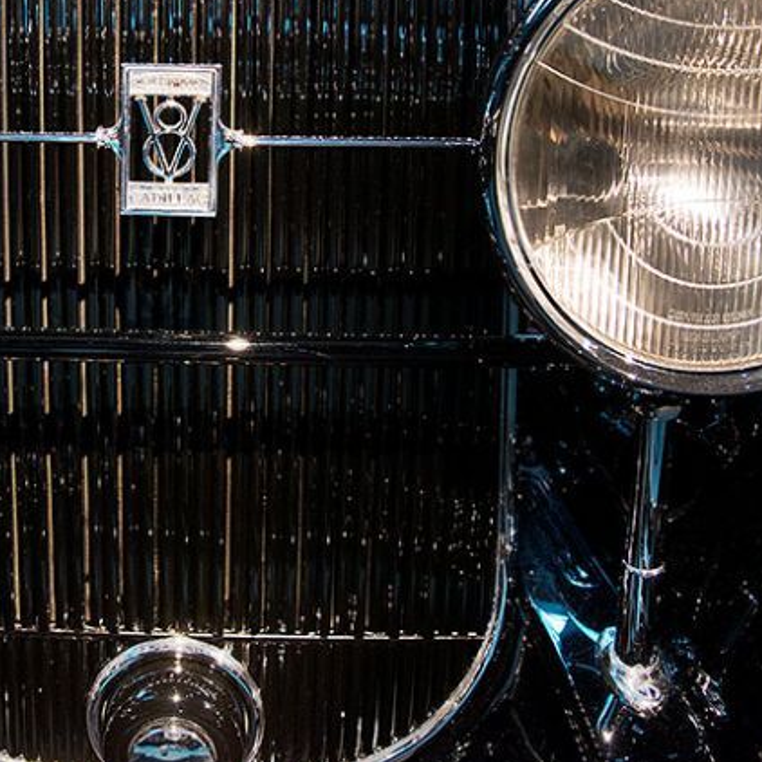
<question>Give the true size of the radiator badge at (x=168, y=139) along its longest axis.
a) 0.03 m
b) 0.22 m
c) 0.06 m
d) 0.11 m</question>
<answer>d</answer>
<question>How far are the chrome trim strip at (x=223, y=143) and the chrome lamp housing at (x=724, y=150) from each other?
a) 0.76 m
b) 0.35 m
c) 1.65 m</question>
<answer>b</answer>
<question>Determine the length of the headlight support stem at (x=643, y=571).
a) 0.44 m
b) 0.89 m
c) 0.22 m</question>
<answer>c</answer>
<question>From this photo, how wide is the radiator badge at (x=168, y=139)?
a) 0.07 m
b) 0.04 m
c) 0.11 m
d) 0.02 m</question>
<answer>a</answer>
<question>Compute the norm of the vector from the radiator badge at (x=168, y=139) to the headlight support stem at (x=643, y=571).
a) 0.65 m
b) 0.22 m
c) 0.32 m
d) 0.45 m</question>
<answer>d</answer>
